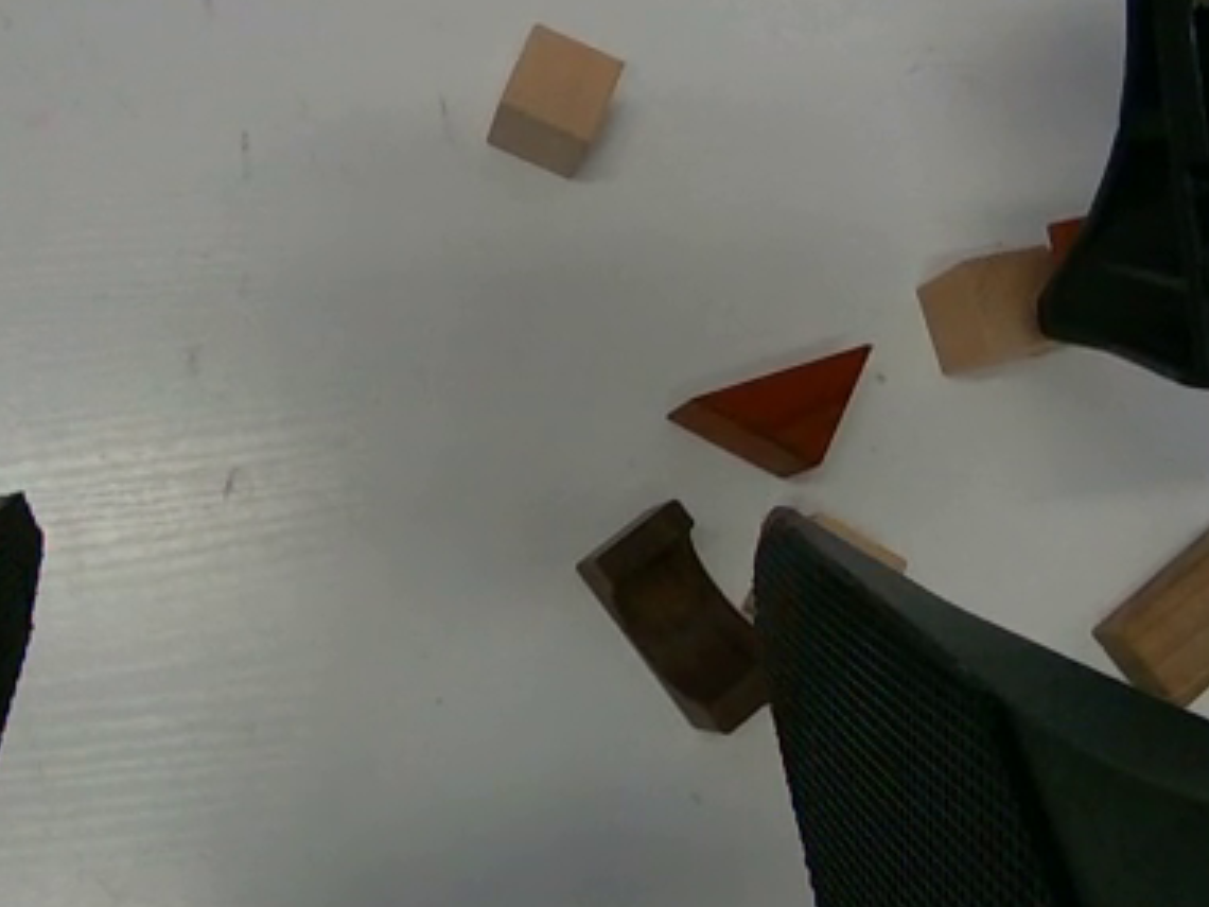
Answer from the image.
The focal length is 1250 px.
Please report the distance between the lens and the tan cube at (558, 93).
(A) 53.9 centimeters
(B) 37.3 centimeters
(B) 37.3 centimeters
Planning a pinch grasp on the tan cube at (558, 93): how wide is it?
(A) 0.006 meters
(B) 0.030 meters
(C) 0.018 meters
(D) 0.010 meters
(B) 0.030 meters
